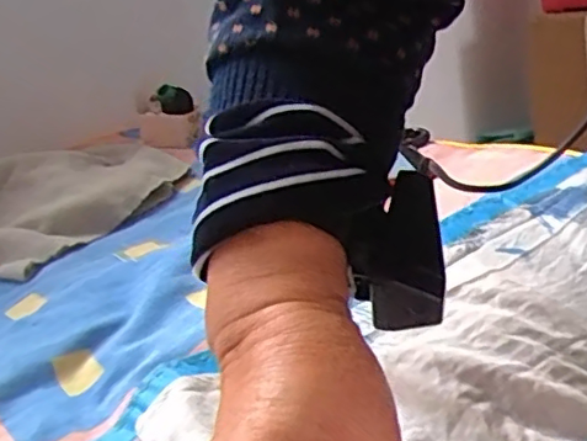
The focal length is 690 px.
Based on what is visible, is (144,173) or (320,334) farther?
(144,173)

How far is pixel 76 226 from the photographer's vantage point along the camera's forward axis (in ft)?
2.11

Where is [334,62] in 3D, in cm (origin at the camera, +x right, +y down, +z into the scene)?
(1.7, -6.6, 29.0)

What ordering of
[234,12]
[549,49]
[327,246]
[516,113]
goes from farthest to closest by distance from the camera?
[516,113] > [549,49] > [234,12] > [327,246]

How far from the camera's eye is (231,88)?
1.003 feet

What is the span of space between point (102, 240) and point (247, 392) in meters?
0.43

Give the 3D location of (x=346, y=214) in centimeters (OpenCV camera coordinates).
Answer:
(2.2, -0.2, 29.1)

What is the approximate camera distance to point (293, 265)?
0.838ft

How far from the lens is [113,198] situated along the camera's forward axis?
0.66 metres

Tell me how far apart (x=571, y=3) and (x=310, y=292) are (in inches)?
50.91

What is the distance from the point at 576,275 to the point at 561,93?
3.286 ft

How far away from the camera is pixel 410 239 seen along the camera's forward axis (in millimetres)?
297

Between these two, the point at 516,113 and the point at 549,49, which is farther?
the point at 516,113

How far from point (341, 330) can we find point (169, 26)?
0.85 meters

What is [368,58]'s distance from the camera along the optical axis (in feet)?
0.98

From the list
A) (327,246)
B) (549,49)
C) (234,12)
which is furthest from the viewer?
(549,49)

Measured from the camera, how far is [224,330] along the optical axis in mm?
262

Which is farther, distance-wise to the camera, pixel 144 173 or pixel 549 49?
pixel 549 49

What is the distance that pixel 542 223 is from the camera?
495 millimetres

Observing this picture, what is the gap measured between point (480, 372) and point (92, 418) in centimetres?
21.8

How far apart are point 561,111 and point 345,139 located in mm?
1181

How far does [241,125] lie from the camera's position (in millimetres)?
291

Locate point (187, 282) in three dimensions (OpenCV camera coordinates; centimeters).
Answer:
(-7.8, 4.6, 50.9)
